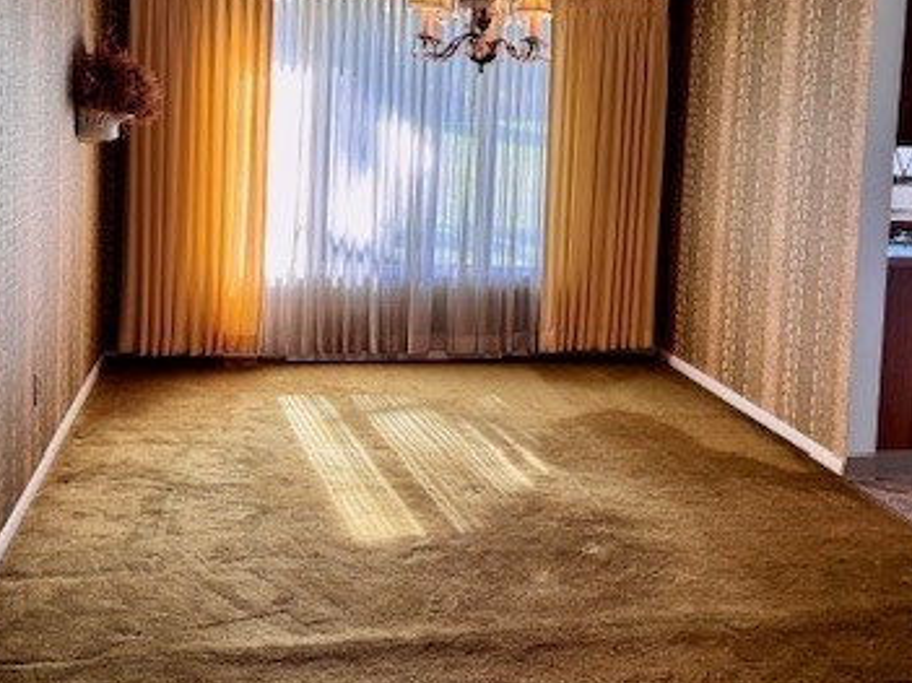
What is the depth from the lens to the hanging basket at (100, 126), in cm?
445.3
